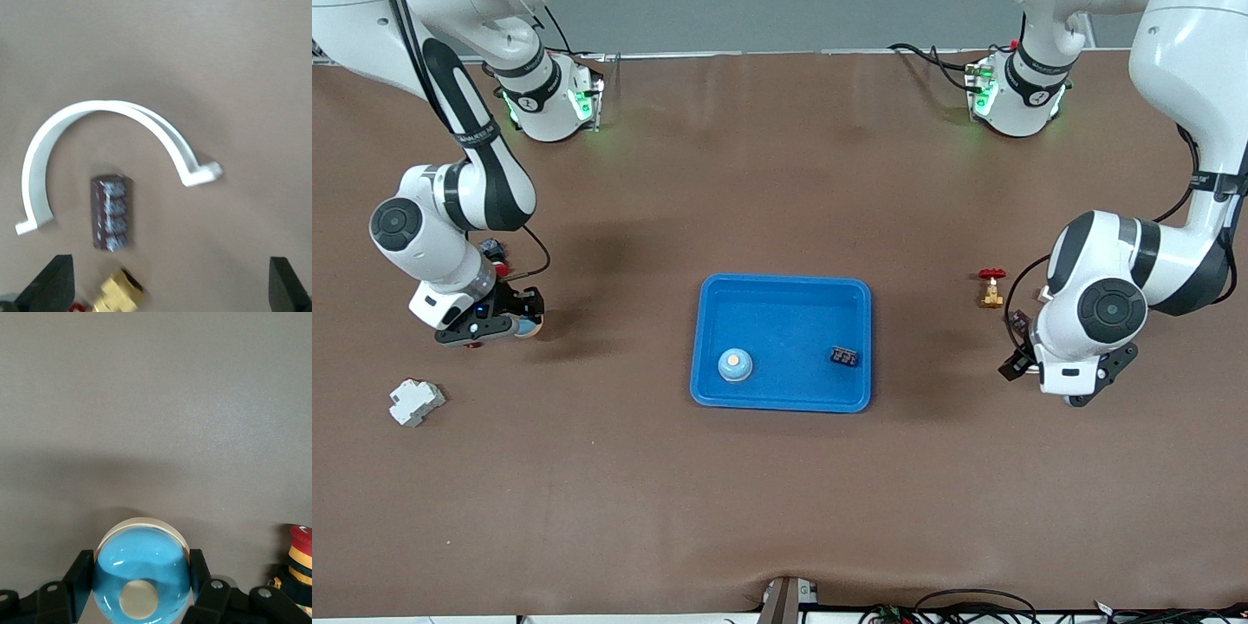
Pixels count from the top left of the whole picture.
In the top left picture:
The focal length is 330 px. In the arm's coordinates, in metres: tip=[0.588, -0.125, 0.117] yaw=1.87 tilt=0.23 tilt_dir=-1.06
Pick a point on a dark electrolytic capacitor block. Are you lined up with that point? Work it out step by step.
Dark electrolytic capacitor block: pixel (111, 211)
Going straight down, the gripper lands at: (212, 202)
Offset right in the image ≈ -0.082 m
Offset up in the image ≈ -0.004 m
Image right, in the arm's axes = (cos(yaw), sin(yaw)) = (cos(1.87), sin(1.87)) = (-0.295, 0.956)
Image up, in the arm's axes = (-sin(yaw), cos(yaw)) = (-0.956, -0.295)
Move = offset right * image right + offset up * image up = -0.082 * (-0.295, 0.956) + (-0.004) * (-0.956, -0.295) = (0.028, -0.077) m
Goal = tip + move = (0.588, -0.125) + (0.028, -0.077) = (0.616, -0.202) m
Distance to move = sqrt(0.028^2 + (-0.077)^2) = 0.082 m
Lined up (within 0.02 m)? 0.082 >= 0.02, so no
